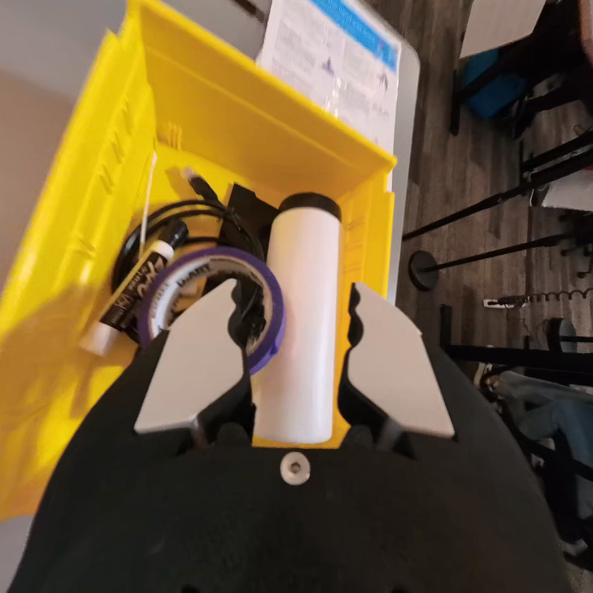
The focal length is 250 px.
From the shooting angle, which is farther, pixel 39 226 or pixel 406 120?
pixel 406 120

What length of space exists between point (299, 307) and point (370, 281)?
0.07m

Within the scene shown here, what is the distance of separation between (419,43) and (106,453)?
2.64 metres

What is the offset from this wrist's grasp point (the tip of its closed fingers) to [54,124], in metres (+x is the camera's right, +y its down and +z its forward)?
(-0.194, -0.132, 0.055)

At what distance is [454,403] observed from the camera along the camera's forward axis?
0.225ft

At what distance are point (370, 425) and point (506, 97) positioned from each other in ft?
9.13

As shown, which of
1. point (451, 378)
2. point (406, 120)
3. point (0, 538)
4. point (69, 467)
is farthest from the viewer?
point (406, 120)

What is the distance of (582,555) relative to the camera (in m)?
1.10

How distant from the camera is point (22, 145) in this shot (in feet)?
0.62

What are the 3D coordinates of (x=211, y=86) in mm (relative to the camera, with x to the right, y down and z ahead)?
(-62, -153, 182)

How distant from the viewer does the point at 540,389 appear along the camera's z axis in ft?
4.16

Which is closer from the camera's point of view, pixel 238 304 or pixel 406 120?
pixel 238 304

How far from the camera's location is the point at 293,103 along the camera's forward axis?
188 mm

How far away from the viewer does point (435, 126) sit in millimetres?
1729

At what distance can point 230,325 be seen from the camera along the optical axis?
9.6cm

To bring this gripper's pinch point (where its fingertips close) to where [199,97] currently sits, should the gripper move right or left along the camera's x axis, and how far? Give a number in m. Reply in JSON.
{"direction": "left", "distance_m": 0.074}

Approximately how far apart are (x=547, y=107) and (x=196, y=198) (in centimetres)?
310.7

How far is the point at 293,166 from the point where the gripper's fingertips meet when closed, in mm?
159

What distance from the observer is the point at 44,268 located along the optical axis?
11.8cm

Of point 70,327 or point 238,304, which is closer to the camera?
point 238,304

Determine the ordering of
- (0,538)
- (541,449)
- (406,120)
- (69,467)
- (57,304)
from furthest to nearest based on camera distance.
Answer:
(541,449) > (406,120) > (0,538) > (57,304) > (69,467)

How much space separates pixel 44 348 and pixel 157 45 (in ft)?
0.64

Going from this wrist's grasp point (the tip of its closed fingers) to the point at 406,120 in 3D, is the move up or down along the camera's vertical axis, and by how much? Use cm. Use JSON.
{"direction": "up", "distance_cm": 28.4}

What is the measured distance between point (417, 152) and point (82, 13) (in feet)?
5.96

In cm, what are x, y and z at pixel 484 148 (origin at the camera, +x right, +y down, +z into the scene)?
(152.1, -119.9, 201.0)

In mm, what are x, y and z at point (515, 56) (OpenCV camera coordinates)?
(1345, -1472, 1527)

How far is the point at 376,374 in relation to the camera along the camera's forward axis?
7.6 cm
